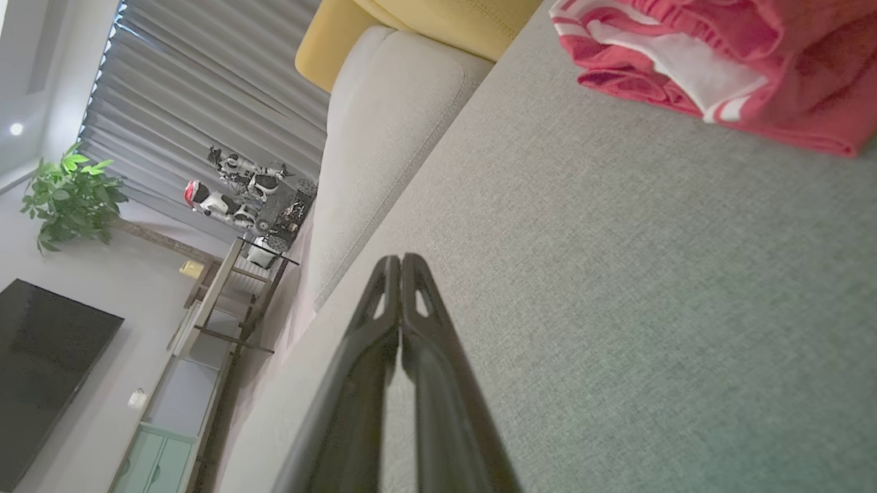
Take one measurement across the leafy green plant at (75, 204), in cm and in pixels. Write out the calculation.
Physical size ≈ 67.2 cm
Endpoints: (57, 162), (91, 239)
Size in pixels = √((91 − 57)² + (239 − 162)²) = 84 px
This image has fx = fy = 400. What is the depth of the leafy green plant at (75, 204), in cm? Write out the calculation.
Distance = focal length × physical size ÷ size in pixels = 400 × 67.2 ÷ 84 = 320.0 cm
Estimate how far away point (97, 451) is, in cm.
217.0
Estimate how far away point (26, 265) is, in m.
2.79
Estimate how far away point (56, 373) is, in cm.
228.3
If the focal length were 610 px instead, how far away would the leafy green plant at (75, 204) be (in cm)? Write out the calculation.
Distance = focal length × physical size ÷ size in pixels = 610 × 67.2 ÷ 84 = 488.0 cm
